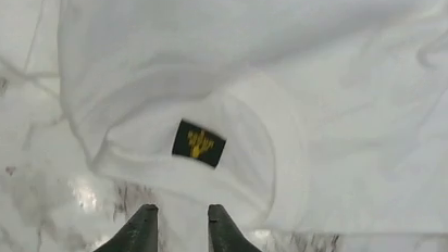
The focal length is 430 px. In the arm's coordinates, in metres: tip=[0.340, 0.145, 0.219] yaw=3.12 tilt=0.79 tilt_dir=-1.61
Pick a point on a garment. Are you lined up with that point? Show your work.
Garment: pixel (295, 62)
Going straight down, the gripper lands at: (186, 164)
Error right in the image ~ 0.086 m
Error up in the image ~ 0.081 m
Image right, in the arm's axes = (cos(yaw), sin(yaw)) = (cos(3.12), sin(3.12)) = (-1.000, 0.022)
Image up, in the arm's axes = (-sin(yaw), cos(yaw)) = (-0.022, -1.000)
Move = error right * image right + error up * image up = 0.086 * (-1.000, 0.022) + 0.081 * (-0.022, -1.000) = (-0.088, -0.079) m
New position = tip + move = (0.340, 0.145) + (-0.088, -0.079) = (0.252, 0.066) m
Distance to move = sqrt((-0.088)**2 + (-0.079)**2) = 0.118 m
Lined up (within 0.02 m)? 0.118 >= 0.02, so no
